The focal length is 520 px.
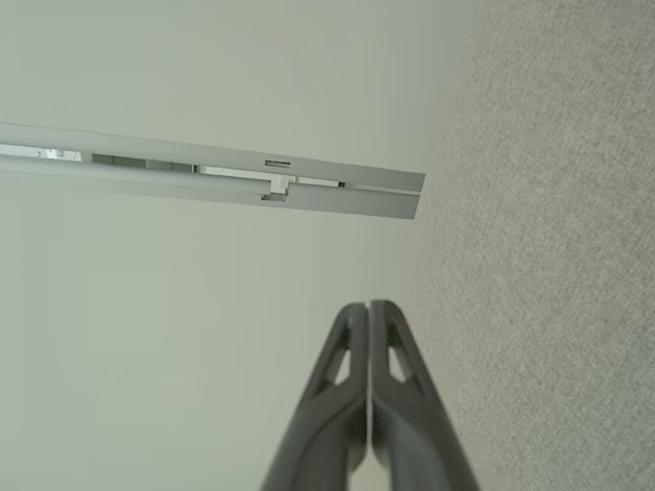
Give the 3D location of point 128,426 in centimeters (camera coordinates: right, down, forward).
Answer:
(-38.3, 35.0, 98.4)

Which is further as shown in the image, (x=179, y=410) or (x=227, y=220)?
(x=179, y=410)

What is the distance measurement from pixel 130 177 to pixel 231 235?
0.16m

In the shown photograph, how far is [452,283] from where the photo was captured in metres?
0.33

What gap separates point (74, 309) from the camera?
33.47 inches

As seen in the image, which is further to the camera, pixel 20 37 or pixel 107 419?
pixel 107 419

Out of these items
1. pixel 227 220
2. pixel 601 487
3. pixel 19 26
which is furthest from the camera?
pixel 227 220

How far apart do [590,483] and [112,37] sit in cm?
70.1

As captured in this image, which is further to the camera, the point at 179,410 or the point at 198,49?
the point at 179,410

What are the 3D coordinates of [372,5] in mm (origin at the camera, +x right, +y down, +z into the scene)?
(58, -303, 666)

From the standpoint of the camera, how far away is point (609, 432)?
179mm

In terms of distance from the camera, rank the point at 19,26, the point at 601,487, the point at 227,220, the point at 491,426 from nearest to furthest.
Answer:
1. the point at 601,487
2. the point at 491,426
3. the point at 19,26
4. the point at 227,220

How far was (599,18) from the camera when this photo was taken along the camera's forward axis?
21.3cm

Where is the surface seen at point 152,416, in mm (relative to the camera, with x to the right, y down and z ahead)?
(-333, 327, 975)

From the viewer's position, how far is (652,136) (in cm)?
17.6

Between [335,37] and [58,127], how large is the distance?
1.282 feet

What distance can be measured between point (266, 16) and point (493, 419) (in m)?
0.58

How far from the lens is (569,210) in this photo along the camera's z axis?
0.22 metres

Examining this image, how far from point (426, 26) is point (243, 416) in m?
0.75

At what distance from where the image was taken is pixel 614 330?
0.18 meters

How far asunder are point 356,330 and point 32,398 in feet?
3.39

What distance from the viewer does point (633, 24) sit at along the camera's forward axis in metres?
0.19

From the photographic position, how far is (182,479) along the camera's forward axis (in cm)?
106.8
